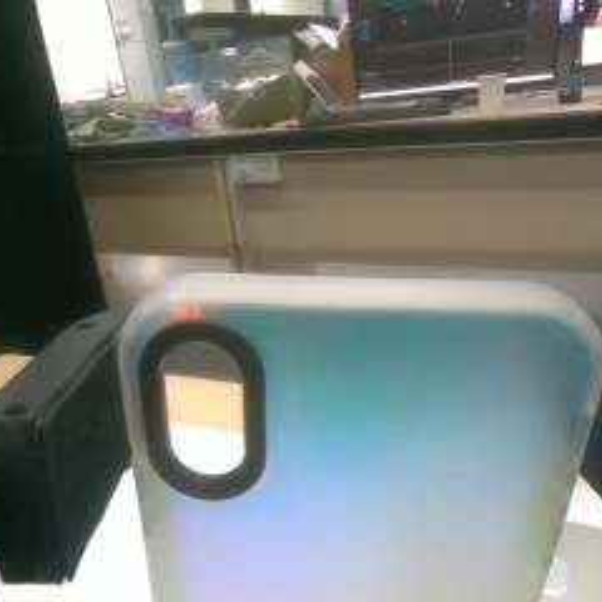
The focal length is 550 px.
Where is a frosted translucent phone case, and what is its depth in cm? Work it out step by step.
Position in the image: (427, 382)
Endpoints: (131, 438), (585, 438)
Span in the image = 585 - 131 = 454 px
Physical span ~ 6.2 cm
Distance from the camera = focal length * physical span / span in the image = 550 * 6.2 / 454 = 7.5 cm
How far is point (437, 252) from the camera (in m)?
1.597
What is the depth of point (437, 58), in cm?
166.5
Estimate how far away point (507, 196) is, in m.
1.452
